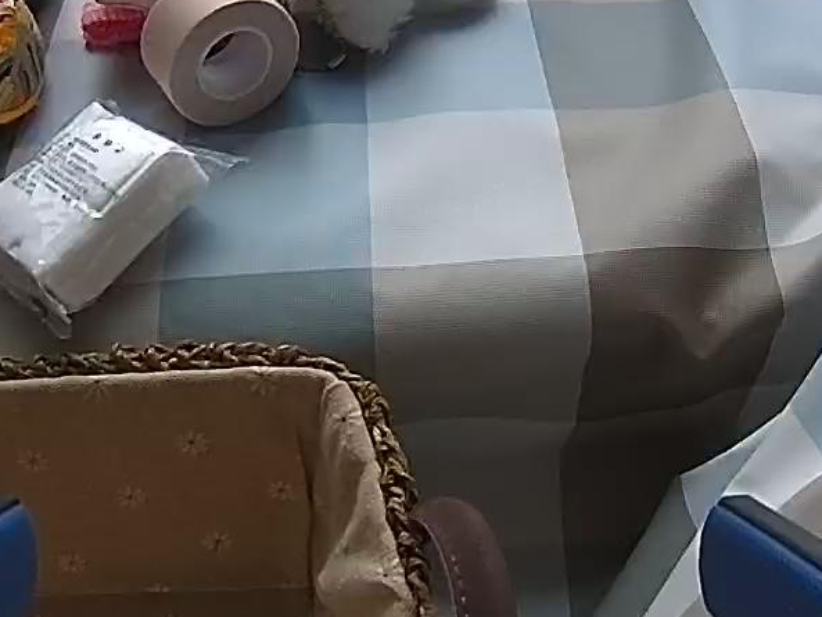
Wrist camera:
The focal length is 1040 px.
**A curtain is lowered over the photo from its top edge. Which of the beige tape roll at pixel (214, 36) or the white packet at pixel (107, 186) gets covered first?**
The beige tape roll.

**Taking min over x of the image's centre point and the white packet at pixel (107, 186), which would be picked, the centre or the object?**
The object.

**Say someone nudges the beige tape roll straight toward the middle of the picture. Would it slide left or right?**
Right.

